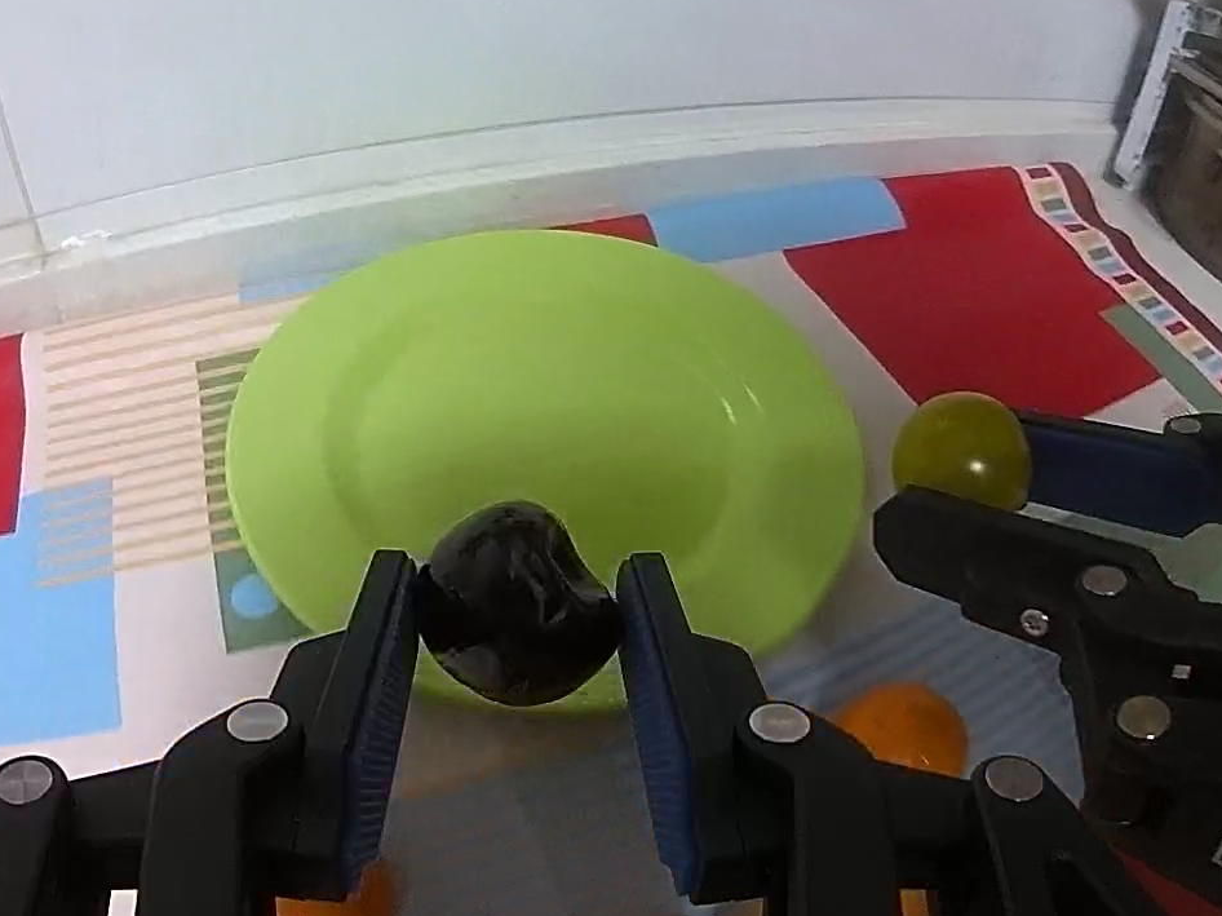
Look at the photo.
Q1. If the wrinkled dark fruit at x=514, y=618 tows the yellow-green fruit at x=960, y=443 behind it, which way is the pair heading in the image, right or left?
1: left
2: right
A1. 1

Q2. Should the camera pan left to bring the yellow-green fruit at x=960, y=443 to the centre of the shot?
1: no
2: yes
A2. 1

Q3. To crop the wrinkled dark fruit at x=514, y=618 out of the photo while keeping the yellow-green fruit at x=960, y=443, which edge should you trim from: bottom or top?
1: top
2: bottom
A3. 2

